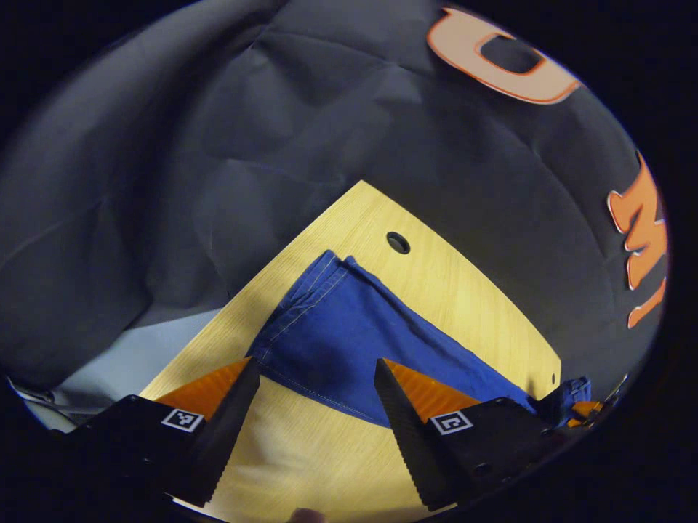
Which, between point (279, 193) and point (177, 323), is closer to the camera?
point (279, 193)

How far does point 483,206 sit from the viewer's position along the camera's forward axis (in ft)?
1.306

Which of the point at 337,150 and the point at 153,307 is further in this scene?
the point at 153,307

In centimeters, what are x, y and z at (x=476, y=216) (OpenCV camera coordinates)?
(26.4, -10.3, 42.0)

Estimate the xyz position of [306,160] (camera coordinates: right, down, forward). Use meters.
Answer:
(-0.081, -0.234, 0.428)

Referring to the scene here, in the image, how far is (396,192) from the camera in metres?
0.454

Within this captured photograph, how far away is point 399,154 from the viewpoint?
1.277 ft

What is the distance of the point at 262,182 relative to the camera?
0.465 meters

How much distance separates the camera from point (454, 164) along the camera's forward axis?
0.370 metres

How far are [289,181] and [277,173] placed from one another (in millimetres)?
33

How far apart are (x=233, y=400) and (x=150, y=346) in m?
0.964

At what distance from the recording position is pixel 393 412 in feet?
0.309

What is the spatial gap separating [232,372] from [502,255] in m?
0.550

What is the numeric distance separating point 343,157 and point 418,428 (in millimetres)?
465

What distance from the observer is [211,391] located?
0.080 meters

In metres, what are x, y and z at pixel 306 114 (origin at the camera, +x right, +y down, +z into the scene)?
(-0.067, -0.308, 0.342)

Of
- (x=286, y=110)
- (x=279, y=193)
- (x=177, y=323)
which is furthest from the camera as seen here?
(x=177, y=323)

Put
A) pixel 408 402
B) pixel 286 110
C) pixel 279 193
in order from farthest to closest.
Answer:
pixel 279 193
pixel 286 110
pixel 408 402

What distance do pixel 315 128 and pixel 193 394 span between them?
1.512 ft

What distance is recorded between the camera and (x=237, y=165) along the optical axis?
0.424m

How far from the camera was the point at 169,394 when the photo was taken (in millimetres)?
66

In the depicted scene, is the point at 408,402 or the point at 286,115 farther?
the point at 286,115

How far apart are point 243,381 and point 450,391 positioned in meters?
0.111
